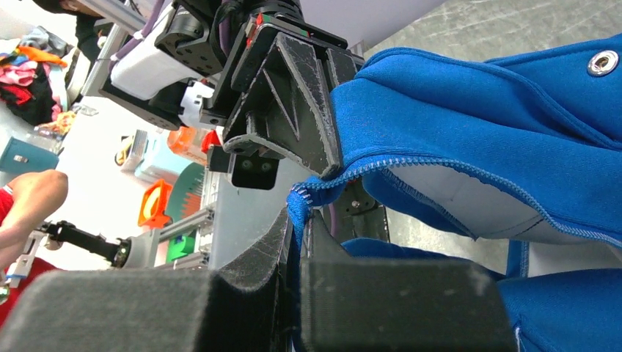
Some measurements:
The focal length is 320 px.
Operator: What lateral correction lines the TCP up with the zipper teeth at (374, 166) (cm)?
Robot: 3.0 cm right
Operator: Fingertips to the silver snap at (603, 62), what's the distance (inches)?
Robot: 7.6 in
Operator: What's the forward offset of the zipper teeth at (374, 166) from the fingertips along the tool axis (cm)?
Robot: 0.8 cm
